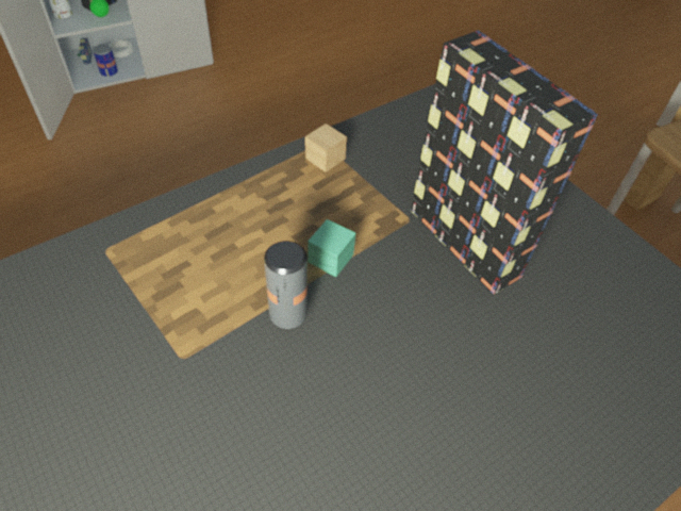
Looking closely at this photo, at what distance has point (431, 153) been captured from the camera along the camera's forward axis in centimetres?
85.4

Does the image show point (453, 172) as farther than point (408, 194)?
No

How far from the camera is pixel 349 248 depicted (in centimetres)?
87.6

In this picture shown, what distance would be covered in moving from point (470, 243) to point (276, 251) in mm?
300

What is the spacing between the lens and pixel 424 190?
911 mm

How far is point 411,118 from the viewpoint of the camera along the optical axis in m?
1.120

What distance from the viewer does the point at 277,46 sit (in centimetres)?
266.4

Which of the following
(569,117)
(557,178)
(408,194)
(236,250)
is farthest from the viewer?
(408,194)

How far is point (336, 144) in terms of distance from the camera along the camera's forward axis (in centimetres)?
99.4

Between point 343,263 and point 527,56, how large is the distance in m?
2.195

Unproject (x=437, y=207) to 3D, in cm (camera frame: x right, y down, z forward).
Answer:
(14.7, -7.3, 89.8)

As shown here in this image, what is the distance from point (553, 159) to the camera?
669mm

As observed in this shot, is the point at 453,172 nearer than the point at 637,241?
Yes

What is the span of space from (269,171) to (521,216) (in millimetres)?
450

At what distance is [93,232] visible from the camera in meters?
0.915

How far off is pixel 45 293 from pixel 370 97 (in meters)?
1.846

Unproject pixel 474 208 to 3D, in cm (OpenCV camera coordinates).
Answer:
(18.5, -6.6, 82.3)

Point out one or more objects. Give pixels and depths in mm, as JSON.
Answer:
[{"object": "block", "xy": [331, 247], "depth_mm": 851}, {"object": "can", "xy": [286, 283], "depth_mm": 733}, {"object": "box", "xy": [495, 157], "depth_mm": 741}]
